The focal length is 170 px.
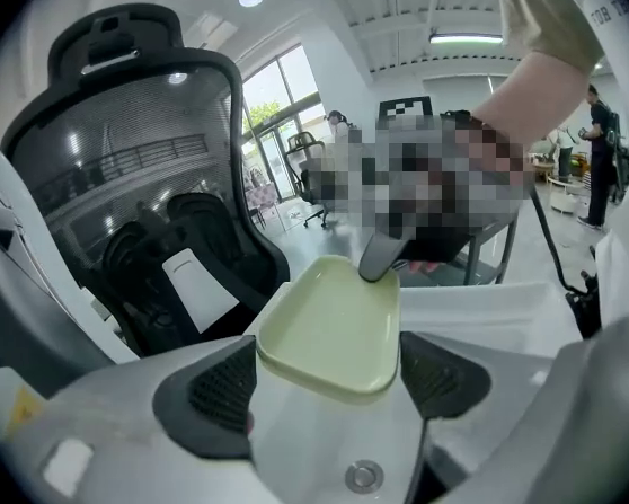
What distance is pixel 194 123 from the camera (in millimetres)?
249

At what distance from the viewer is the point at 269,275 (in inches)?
17.93

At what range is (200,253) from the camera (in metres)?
0.29

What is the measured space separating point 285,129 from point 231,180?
200.21 inches

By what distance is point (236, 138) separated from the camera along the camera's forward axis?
31.9cm

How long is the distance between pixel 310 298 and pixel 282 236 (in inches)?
94.02

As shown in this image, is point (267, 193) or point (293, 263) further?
point (267, 193)

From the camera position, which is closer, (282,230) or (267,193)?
(267,193)

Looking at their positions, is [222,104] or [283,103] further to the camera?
[283,103]

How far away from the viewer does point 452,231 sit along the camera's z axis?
13.7 cm

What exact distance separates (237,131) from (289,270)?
38.3cm

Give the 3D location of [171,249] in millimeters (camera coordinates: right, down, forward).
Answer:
(-247, -3, 250)

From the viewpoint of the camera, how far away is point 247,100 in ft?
13.01

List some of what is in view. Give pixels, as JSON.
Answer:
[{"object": "dish", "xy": [330, 335]}, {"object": "drain", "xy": [364, 476]}]

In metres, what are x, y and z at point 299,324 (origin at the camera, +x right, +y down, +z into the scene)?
(-0.010, 0.048, 0.108)

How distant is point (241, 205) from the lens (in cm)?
40.0

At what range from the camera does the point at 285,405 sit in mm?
159

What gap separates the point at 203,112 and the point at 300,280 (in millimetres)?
380
